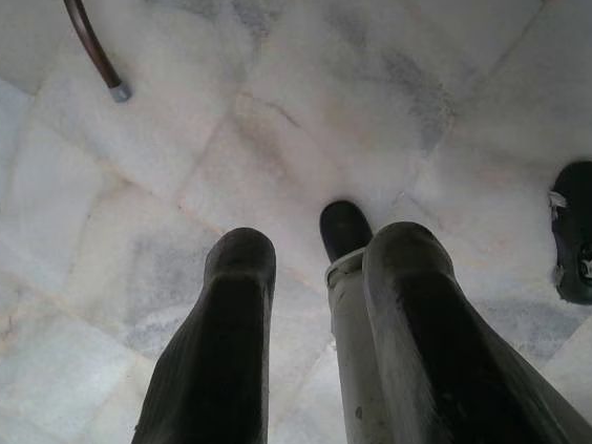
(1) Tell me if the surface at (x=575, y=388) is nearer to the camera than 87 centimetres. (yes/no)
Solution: yes
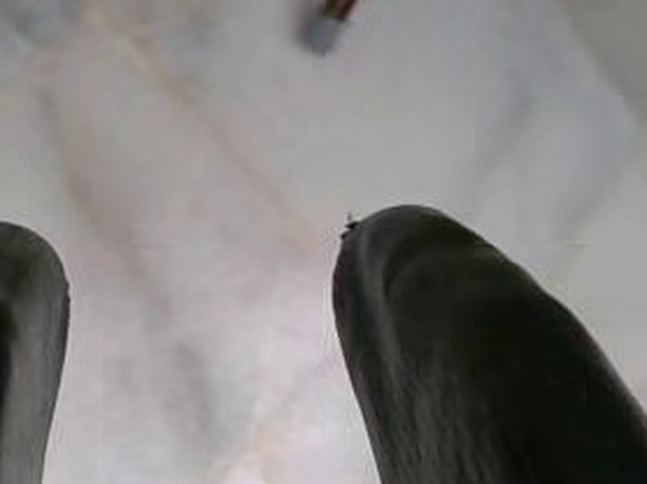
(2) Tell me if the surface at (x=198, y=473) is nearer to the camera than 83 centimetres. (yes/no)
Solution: yes
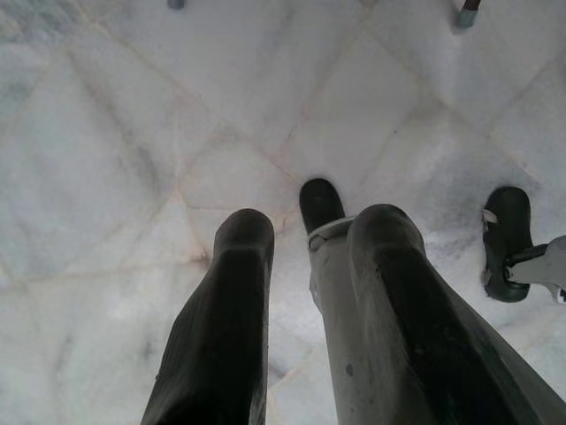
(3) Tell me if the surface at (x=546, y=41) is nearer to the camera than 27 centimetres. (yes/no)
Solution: no
